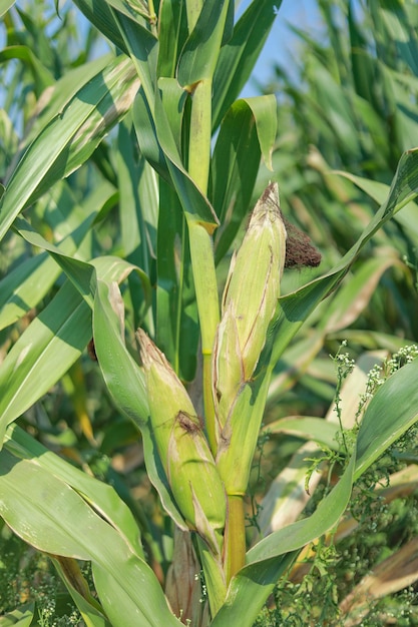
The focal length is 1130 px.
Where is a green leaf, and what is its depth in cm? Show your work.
Location: (127, 387)
Opposite edges: (97, 282), (179, 527)
Apparent size = sqrt((179 - 97)^2 + (527 - 282)^2) = 258 px
Real size: about 23.1 cm
Distance from the camera = focal length * real size / apparent size = 1130 * 23.1 / 258 = 101.2 cm
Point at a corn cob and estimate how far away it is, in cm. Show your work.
Location: (249, 301)
Opposite edges: (221, 428), (277, 185)
Apparent size = sqrt((277 - 221)^2 + (428 - 185)^2) = 249 px
Real size: about 21.4 cm
Distance from the camera = focal length * real size / apparent size = 1130 * 21.4 / 249 = 97.1 cm
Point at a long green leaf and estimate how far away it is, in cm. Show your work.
Location: (78, 484)
Opposite edges: (7, 429), (141, 546)
Apparent size = sqrt((141 - 7)^2 + (546 - 429)^2) = 178 px
Real size: about 16.9 cm
Distance from the camera = focal length * real size / apparent size = 1130 * 16.9 / 178 = 107.3 cm
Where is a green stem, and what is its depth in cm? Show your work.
Location: (206, 314)
Opposite edges: (200, 225), (215, 454)
Apparent size = sqrt((215 - 200)^2 + (454 - 225)^2) = 229 px
Real size: about 20.4 cm
Distance from the camera = focal length * real size / apparent size = 1130 * 20.4 / 229 = 100.7 cm
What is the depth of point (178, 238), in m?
1.143
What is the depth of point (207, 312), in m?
1.008
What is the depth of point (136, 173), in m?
1.317
